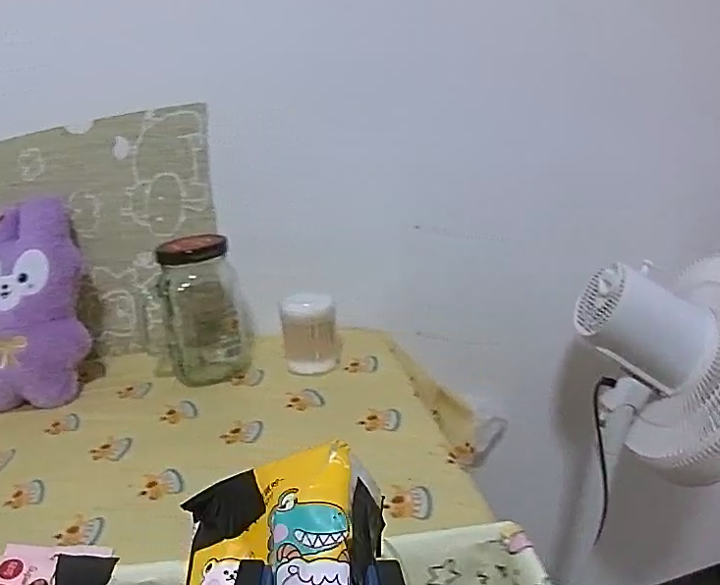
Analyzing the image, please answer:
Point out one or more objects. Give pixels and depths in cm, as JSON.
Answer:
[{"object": "white floor fan", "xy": [693, 364], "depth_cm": 60.4}]

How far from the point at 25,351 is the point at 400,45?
51.4 cm

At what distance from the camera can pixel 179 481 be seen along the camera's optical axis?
1.399ft

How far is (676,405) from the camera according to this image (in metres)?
0.615

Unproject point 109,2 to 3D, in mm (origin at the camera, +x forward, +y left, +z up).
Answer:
(566, 256, 330)

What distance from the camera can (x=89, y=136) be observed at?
60.3 centimetres

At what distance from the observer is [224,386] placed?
583 mm

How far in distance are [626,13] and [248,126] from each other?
50.1cm

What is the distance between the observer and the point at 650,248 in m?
0.781

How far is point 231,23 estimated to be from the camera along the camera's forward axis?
0.603 m

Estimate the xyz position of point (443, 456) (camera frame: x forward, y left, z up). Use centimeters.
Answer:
(44.9, -6.5, -12.4)

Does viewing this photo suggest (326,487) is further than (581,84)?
No

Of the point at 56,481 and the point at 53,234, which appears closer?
the point at 56,481

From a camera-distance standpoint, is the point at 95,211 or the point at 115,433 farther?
the point at 95,211

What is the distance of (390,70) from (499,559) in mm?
559

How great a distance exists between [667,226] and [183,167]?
0.633 meters

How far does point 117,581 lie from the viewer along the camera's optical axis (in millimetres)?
200

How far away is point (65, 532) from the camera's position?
368 millimetres
